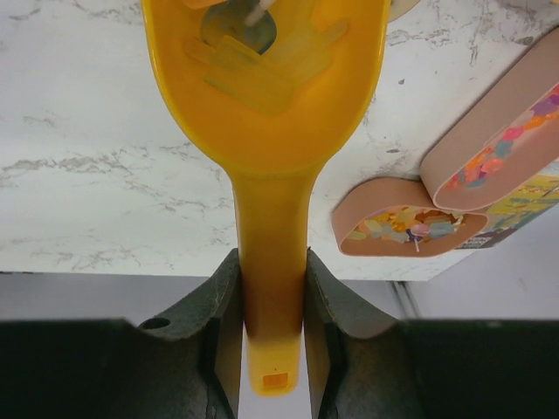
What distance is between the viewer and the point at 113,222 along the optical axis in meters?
0.342

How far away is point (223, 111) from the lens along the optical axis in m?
0.080

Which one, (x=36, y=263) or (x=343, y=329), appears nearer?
(x=343, y=329)

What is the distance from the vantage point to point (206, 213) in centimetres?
36.1

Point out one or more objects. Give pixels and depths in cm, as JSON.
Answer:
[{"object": "yellow scoop", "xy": [263, 105], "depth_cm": 8.1}]

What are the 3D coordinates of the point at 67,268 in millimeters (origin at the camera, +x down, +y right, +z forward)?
(68, -245, 394)

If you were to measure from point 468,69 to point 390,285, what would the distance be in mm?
535

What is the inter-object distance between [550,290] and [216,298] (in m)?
0.588

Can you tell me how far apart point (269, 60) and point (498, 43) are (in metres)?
0.263

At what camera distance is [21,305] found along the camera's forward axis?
426 mm

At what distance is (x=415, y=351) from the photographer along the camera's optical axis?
0.033m

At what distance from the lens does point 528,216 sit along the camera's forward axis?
46.9 cm

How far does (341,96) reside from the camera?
8.1cm

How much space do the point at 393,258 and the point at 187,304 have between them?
0.520 metres

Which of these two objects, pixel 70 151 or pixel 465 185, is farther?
pixel 465 185

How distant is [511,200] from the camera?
1.368 ft

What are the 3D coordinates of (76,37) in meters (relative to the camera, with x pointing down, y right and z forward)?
(-0.101, -0.118, 0.198)

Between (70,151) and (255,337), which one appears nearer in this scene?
(255,337)
